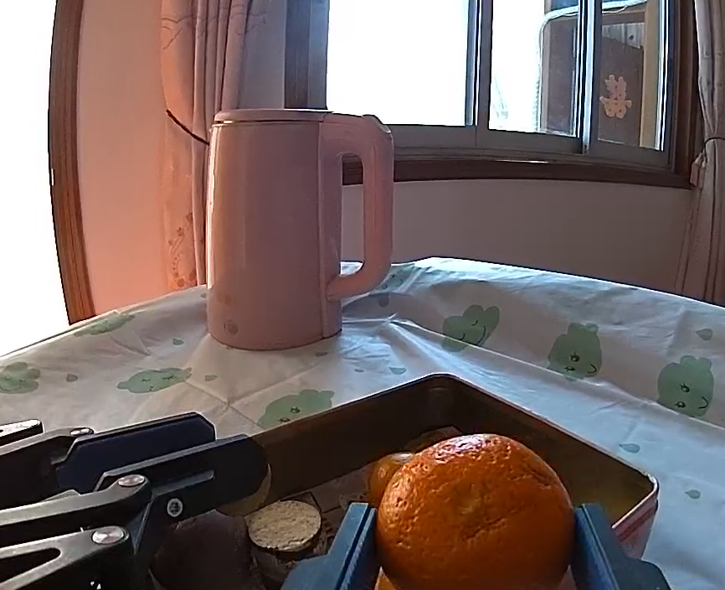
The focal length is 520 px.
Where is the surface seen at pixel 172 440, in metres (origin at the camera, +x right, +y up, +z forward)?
(-0.066, -0.045, 0.160)

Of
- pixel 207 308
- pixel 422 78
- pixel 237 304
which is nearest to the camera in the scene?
pixel 237 304

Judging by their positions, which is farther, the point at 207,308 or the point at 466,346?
the point at 207,308

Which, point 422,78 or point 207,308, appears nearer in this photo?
point 207,308

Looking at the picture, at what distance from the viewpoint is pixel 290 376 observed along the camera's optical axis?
15.80 inches

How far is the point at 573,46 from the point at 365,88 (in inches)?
34.94

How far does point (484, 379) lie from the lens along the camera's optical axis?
0.37 meters

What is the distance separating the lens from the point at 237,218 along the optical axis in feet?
1.48

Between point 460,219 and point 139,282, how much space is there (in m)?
0.87

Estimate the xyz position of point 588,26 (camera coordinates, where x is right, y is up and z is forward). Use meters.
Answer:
(0.756, 1.030, 1.583)

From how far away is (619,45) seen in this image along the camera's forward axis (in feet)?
5.80

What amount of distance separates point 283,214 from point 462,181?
1060 mm

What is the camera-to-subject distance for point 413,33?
1354 mm

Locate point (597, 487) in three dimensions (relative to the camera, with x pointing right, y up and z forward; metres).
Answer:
(0.107, -0.088, 0.207)

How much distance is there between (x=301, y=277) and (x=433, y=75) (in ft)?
3.84

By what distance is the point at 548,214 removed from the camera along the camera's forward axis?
1.59 m

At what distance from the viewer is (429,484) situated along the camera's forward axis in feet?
0.34

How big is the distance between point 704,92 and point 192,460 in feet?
7.83

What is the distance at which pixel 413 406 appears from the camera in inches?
11.28

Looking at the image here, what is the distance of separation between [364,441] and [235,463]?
0.14 metres

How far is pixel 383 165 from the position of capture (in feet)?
1.41

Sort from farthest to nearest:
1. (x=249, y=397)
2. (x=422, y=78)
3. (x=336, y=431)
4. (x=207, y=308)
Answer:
(x=422, y=78)
(x=207, y=308)
(x=249, y=397)
(x=336, y=431)

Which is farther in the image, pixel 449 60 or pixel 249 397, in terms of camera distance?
pixel 449 60
